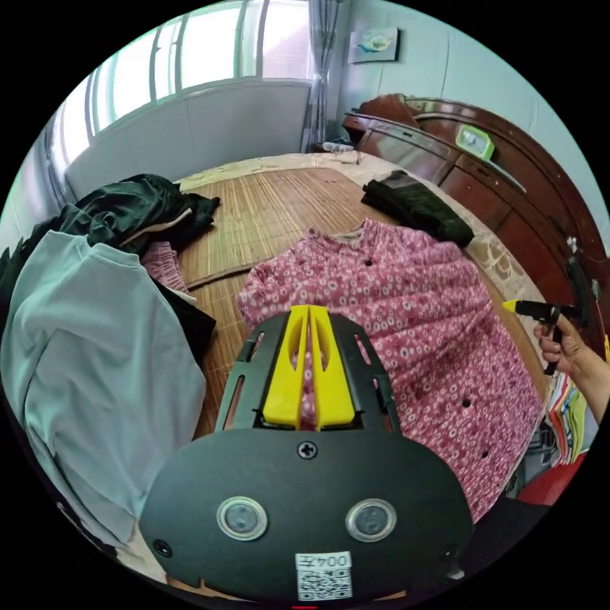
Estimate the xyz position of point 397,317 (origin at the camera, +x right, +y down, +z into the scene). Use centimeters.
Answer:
(12.9, 0.9, 23.7)

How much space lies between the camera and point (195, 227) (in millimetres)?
409

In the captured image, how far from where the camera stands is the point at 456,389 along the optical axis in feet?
0.734

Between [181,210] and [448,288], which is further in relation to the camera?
[181,210]

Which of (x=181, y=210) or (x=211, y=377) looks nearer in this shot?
(x=211, y=377)

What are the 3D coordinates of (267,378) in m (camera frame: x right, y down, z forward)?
(-0.017, 0.029, 0.074)

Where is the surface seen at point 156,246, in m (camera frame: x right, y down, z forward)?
(-0.353, -0.150, 0.317)

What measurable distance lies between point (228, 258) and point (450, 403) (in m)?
0.527

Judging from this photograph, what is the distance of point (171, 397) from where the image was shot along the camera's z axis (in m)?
0.188

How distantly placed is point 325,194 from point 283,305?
55.0 centimetres

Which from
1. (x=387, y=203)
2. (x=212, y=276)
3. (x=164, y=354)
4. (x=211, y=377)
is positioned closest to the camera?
(x=164, y=354)

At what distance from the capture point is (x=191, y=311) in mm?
261

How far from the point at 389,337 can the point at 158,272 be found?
45.8cm

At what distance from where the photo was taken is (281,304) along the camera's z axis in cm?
22.5

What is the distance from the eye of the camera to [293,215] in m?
0.480

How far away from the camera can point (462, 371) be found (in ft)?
0.799

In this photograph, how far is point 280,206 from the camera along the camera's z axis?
0.506 meters

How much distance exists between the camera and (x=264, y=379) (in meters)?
0.074

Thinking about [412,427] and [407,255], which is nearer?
[412,427]

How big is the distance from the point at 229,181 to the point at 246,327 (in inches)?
28.81

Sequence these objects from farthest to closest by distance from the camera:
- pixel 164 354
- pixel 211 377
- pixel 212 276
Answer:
1. pixel 212 276
2. pixel 211 377
3. pixel 164 354

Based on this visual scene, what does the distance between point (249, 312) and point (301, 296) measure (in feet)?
0.233

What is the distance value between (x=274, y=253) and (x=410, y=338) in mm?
322
